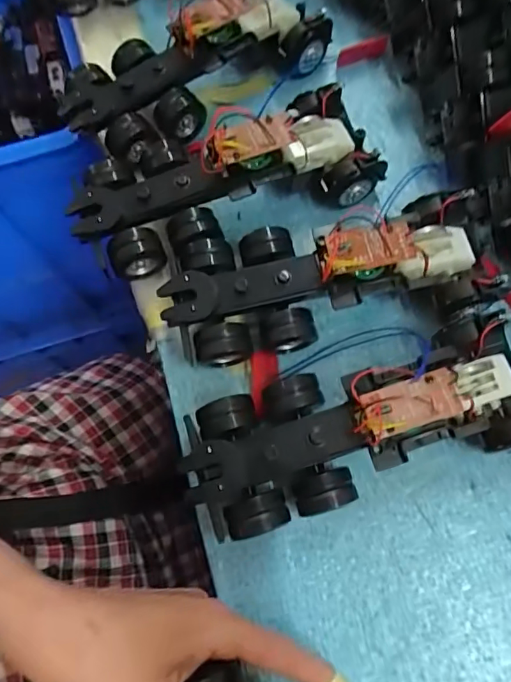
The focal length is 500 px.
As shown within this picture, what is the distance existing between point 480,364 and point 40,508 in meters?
0.330

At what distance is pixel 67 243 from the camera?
0.501m

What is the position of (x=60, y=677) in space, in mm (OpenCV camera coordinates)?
(-78, 134, 198)

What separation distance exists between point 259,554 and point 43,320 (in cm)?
47.8

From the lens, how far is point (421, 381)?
0.797ft

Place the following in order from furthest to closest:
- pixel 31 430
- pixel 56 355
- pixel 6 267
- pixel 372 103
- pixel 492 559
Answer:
1. pixel 56 355
2. pixel 6 267
3. pixel 31 430
4. pixel 372 103
5. pixel 492 559

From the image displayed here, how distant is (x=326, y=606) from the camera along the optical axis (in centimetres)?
26.2

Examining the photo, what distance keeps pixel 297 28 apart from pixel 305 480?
29.6cm

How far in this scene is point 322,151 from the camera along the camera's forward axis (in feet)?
1.021

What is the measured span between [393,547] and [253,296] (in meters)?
0.157

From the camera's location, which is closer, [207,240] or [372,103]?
[207,240]

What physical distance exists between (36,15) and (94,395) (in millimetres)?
519

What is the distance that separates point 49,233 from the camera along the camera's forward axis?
18.97 inches

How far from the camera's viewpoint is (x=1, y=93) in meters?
0.644

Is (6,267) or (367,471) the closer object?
(367,471)

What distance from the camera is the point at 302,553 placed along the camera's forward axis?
0.888 ft

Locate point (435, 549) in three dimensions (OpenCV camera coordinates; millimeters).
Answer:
(98, 113, 269)

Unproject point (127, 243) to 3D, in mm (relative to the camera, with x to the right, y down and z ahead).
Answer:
(-75, -57, 291)

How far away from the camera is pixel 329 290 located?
0.283 meters

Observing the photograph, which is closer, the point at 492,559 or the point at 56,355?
the point at 492,559

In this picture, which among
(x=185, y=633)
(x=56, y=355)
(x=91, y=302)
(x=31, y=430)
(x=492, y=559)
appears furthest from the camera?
(x=56, y=355)

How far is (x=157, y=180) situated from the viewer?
0.999 feet

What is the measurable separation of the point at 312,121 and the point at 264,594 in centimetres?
27.6
